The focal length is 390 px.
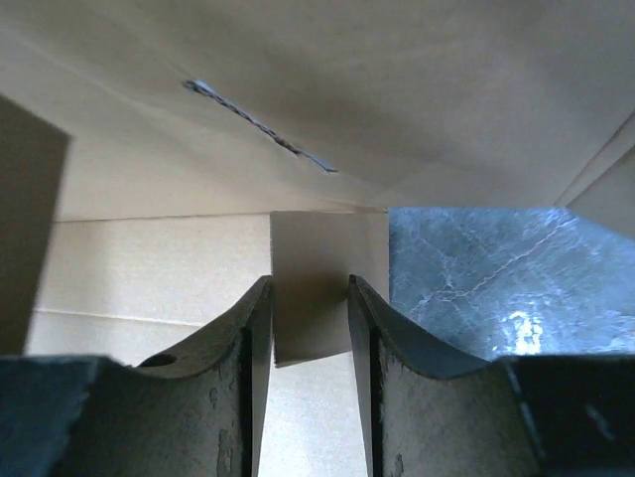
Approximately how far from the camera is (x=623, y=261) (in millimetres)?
140

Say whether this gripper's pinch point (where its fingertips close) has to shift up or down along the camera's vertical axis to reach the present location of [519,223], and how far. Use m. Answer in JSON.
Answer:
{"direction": "up", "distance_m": 0.025}

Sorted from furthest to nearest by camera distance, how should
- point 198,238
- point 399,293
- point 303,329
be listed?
point 198,238
point 399,293
point 303,329

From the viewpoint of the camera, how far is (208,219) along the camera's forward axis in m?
0.212

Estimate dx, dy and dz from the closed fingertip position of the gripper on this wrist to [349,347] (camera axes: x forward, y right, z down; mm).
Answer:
(4, 16, 24)

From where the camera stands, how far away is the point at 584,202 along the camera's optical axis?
143mm

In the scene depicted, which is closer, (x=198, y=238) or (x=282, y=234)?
(x=282, y=234)

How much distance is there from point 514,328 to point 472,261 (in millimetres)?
30

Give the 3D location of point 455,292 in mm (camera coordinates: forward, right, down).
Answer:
(161, 58, 22)

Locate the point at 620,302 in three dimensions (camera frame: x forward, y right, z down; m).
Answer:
(0.139, 0.111, 0.023)

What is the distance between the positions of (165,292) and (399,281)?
0.132 meters

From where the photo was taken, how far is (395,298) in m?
0.170

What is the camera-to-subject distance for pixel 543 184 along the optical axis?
0.461 feet

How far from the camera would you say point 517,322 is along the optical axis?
151 millimetres

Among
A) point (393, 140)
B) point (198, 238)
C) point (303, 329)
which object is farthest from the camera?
point (198, 238)

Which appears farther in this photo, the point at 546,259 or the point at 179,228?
the point at 179,228

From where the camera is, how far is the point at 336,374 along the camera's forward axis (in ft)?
0.578

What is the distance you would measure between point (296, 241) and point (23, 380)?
0.107 meters

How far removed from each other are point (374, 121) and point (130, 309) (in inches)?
7.32

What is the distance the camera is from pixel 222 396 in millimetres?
68

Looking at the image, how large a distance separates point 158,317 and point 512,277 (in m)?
0.182

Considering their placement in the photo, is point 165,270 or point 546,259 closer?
point 546,259

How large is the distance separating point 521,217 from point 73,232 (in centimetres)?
26.0

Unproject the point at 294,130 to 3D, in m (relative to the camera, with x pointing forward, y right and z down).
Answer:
(0.121, -0.007, -0.034)

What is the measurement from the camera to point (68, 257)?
252 millimetres

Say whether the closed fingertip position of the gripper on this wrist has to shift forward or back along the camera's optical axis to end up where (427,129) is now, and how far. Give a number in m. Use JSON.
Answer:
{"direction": "back", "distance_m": 0.035}

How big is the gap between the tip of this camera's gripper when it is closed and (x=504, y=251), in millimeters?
79
